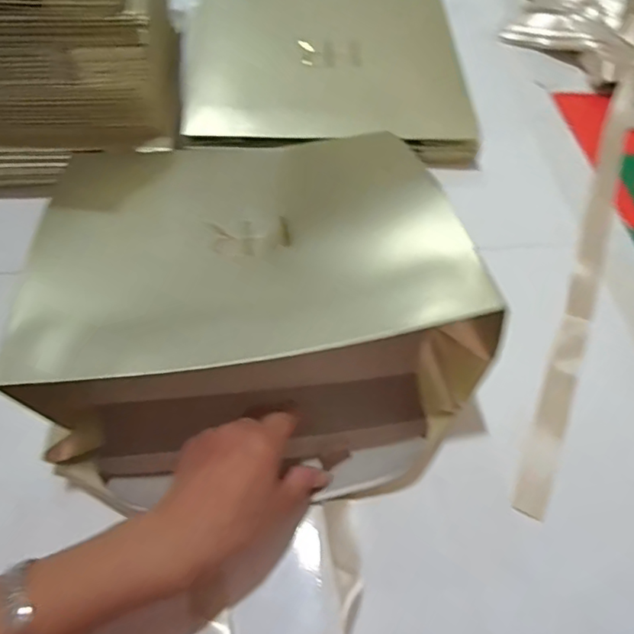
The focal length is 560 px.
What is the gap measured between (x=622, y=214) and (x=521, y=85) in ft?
0.720

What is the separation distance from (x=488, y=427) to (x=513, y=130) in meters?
0.376

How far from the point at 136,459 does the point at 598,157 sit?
22.26 inches

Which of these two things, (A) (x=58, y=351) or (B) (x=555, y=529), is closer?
(A) (x=58, y=351)

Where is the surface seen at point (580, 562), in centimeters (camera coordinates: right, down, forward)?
(18.1, 16.8, 38.2)

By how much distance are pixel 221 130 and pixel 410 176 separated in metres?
0.239

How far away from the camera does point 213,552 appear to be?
12.75 inches

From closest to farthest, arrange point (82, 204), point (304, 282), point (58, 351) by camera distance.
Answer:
point (58, 351), point (304, 282), point (82, 204)

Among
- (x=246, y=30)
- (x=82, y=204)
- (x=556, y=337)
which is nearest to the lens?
(x=82, y=204)

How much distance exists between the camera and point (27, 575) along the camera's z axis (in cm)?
29.4

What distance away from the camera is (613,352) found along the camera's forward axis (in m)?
0.481

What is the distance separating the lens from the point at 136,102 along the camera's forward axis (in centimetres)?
52.9

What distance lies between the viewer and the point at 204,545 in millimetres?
319

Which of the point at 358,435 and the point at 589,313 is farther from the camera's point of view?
the point at 589,313

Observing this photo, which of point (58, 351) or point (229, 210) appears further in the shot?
point (229, 210)

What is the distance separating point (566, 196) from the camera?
59.1 cm

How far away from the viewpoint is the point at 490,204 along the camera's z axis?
0.572 metres

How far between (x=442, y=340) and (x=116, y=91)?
37.5 centimetres

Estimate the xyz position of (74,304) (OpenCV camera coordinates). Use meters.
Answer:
(-0.152, -0.008, 0.350)

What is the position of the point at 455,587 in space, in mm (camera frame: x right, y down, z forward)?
(94, 184, 376)

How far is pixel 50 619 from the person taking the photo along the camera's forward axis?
28.4cm

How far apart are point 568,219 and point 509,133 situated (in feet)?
0.439

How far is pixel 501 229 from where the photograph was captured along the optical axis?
1.822 feet
